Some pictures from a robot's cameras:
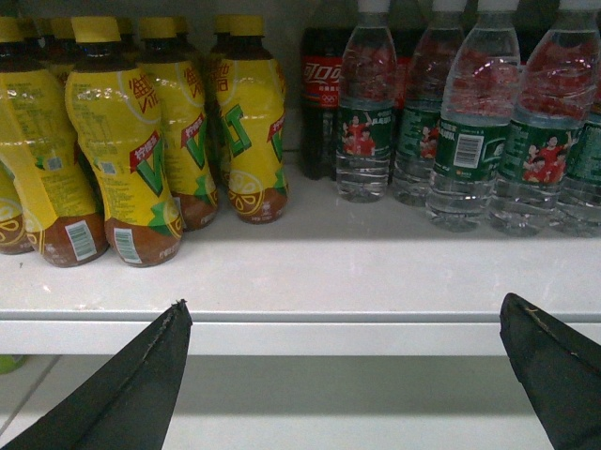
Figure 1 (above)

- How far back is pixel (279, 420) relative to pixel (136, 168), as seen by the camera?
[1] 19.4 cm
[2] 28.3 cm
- 1
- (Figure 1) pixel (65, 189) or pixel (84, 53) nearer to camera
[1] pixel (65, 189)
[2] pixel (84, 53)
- 2
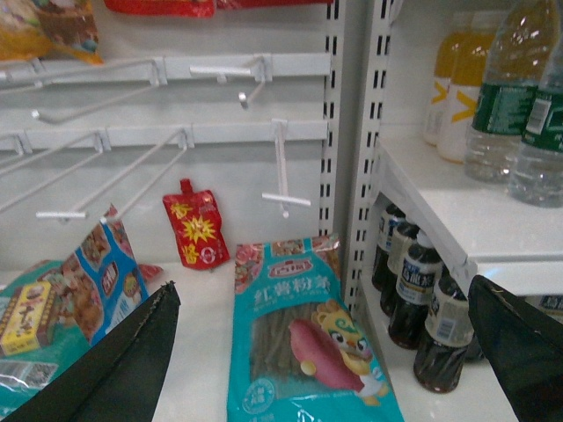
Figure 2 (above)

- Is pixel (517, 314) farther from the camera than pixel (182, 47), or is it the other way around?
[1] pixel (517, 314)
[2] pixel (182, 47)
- 2
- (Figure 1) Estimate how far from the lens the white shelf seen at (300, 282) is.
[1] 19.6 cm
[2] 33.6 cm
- 2
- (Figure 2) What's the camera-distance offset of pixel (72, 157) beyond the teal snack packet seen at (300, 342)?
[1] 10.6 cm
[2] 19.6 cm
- 1
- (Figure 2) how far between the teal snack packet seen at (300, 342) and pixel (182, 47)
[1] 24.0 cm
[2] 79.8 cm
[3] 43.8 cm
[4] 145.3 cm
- 3
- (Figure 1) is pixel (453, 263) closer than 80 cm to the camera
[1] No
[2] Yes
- 2
